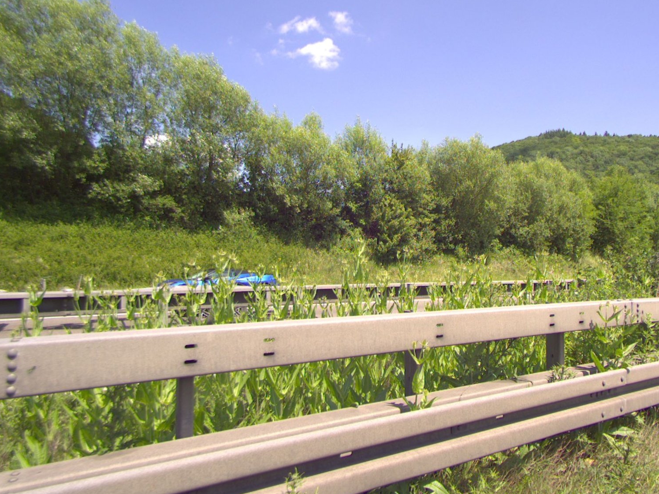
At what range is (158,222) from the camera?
24.2 metres

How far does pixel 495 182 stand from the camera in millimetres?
32562

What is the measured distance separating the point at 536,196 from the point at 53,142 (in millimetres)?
36266

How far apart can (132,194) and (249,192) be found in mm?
6685

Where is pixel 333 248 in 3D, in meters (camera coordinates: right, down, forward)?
(0.25, 0.11, 29.04)

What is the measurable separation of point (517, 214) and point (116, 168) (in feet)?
107

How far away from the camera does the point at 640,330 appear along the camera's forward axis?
10.8 feet

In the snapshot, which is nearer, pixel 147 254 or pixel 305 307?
pixel 305 307

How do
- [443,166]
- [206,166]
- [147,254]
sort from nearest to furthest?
1. [147,254]
2. [206,166]
3. [443,166]

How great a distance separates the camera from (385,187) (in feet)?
106

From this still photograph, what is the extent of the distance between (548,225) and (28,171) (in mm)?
41879

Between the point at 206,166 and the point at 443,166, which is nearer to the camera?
the point at 206,166

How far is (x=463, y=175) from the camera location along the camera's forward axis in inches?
1276

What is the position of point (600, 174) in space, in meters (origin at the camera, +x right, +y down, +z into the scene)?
(33.99, -8.72, 52.82)

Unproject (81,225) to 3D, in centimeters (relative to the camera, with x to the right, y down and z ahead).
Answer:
(-1205, -98, 2183)

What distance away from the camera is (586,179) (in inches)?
1980

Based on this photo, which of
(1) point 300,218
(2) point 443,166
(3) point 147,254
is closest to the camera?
(3) point 147,254

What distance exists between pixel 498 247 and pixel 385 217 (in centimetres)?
1247

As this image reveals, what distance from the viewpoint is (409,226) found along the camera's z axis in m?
29.2

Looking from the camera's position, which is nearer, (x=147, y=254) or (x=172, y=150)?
(x=147, y=254)

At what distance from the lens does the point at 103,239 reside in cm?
2146

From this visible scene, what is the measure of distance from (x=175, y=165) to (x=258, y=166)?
772cm

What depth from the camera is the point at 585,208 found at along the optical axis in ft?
139
